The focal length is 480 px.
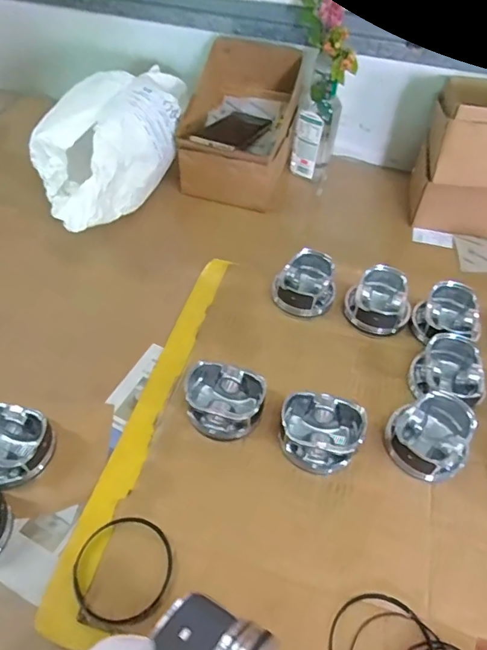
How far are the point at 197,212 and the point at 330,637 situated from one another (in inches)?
27.68

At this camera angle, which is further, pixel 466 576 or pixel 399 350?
pixel 399 350

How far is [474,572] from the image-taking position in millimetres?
448

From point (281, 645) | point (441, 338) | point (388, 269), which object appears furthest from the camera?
point (388, 269)

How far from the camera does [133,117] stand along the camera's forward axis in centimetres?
67.0

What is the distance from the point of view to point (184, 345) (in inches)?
23.96

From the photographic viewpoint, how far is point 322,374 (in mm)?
571

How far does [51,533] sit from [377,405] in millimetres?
369

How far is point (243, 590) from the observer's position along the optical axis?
0.436m

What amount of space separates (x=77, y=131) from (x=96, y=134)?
0.033 m

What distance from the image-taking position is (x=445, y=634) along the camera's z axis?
41.4cm

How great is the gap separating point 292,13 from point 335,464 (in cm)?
65.9

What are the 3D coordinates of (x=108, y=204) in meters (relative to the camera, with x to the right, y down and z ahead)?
(-0.180, -0.161, 0.641)

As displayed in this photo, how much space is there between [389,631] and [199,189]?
2.131 ft

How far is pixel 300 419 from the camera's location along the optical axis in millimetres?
535

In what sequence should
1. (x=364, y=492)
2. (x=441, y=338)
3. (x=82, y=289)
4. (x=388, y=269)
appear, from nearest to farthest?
(x=364, y=492), (x=441, y=338), (x=388, y=269), (x=82, y=289)

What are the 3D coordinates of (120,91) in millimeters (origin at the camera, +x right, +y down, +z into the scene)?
(-176, -332, 686)

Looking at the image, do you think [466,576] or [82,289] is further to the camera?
[82,289]

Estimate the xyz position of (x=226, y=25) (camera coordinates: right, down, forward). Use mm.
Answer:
(-28, -491, 787)

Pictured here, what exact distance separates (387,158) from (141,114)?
437 millimetres

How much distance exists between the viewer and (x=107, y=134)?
2.118 feet

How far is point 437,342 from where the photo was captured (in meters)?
0.564

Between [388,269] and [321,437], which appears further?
[388,269]
